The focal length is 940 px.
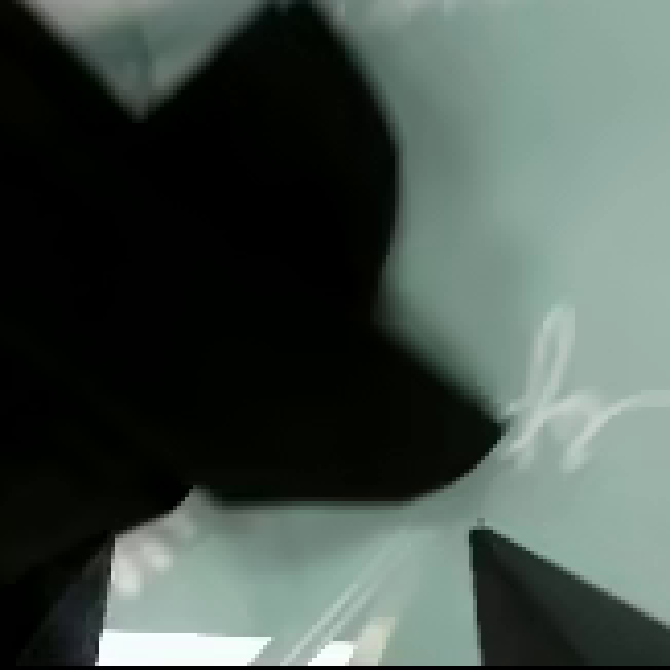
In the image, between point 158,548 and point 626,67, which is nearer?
point 626,67

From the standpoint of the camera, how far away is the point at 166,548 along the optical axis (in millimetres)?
340

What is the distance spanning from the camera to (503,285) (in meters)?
0.266

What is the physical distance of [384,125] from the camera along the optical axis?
0.877 feet

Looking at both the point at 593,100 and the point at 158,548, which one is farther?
the point at 158,548

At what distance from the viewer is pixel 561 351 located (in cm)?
26.3

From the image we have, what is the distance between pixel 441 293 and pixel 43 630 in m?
0.160

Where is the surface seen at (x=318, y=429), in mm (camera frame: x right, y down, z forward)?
(-5, 29, 287)

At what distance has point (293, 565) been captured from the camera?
31.8cm

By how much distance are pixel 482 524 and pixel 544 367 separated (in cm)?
5.4

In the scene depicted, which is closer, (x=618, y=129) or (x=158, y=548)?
(x=618, y=129)

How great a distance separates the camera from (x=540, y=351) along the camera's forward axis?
266 millimetres

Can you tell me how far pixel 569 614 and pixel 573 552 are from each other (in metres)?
0.131

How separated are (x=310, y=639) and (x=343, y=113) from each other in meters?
0.177

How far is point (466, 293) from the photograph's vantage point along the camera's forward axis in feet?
0.890

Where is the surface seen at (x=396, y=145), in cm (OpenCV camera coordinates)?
(1.7, -5.3, 26.8)

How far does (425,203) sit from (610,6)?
6.8cm

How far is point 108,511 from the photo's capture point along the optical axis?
1.021 feet

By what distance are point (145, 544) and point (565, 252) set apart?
0.186 m

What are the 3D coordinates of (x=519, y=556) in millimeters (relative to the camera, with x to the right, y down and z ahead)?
(35, 42, 177)

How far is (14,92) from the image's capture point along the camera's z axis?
282 mm
